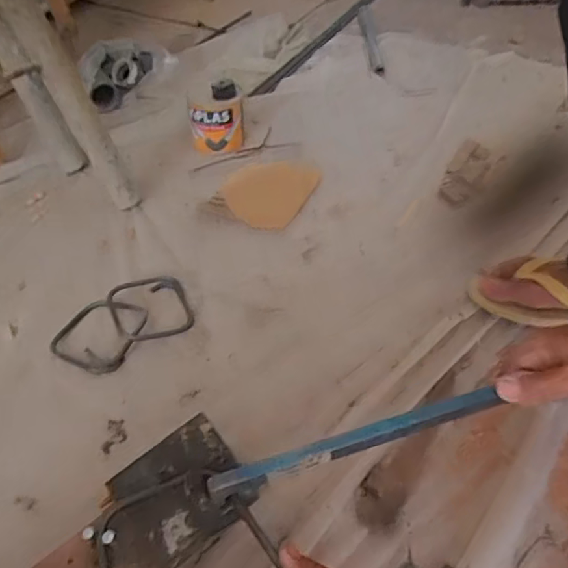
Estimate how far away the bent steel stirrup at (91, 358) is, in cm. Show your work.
Edges: (121, 301), (83, 369)
Actual size ≈ 9.6 cm
Size in the image = √((121 - 83)² + (369 - 301)²) = 78 px
Focal length ≈ 500 px
Distance = focal length · actual size / size in the image = 500 · 9.6 / 78 = 61.5 cm
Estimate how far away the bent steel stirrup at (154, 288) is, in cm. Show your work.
Edges: (112, 318), (188, 301)
Actual size ≈ 9.8 cm
Size in the image = √((188 - 112)² + (318 - 301)²) = 78 px
Distance = focal length · actual size / size in the image = 500 · 9.8 / 78 = 62.8 cm
